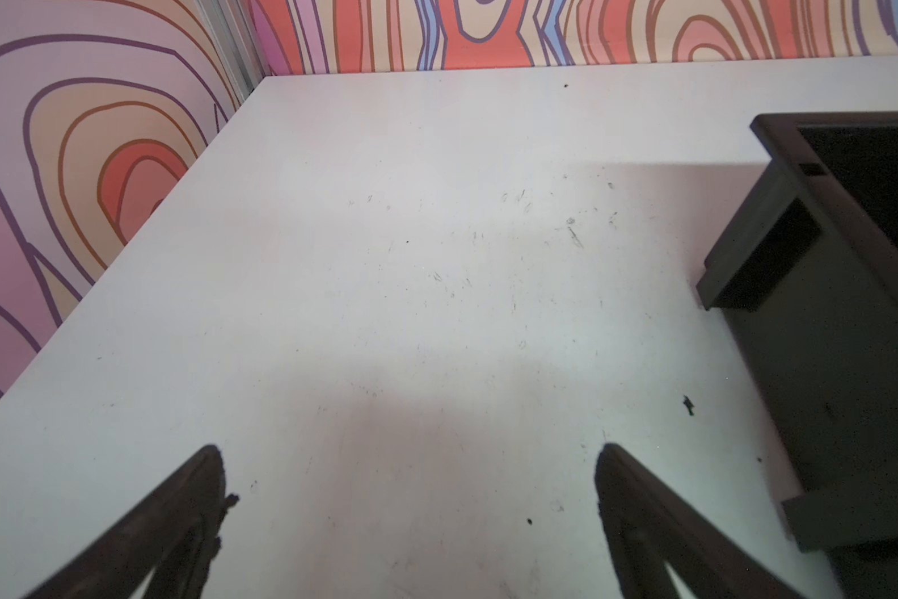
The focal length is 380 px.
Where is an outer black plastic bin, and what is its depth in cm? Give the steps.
Location: (827, 262)
Edge pixels: (824, 114), (824, 548)
Apparent size = 548 - 114 = 434 px
Real size: about 14.7 cm
Depth = focal length * real size / apparent size = 380 * 14.7 / 434 = 12.9 cm
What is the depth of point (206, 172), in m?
0.32
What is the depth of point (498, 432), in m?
0.17
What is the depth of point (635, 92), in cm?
32.1
